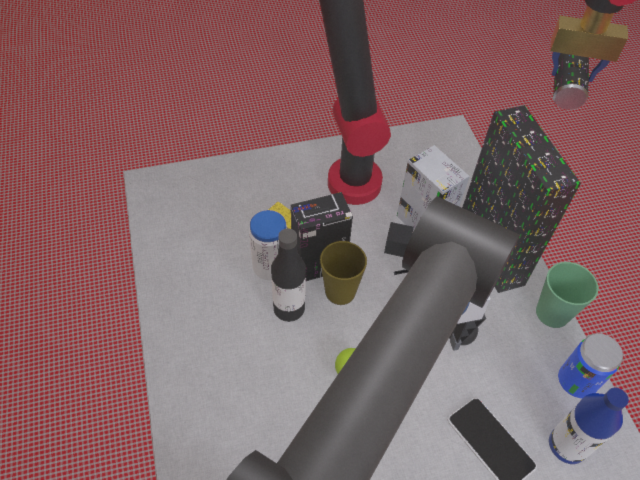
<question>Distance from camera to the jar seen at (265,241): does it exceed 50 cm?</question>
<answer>yes</answer>
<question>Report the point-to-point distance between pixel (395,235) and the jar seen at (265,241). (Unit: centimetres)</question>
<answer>27</answer>
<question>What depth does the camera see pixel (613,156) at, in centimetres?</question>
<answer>277</answer>
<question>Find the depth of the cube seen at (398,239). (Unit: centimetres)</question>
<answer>126</answer>
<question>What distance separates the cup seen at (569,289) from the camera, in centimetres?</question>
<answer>120</answer>
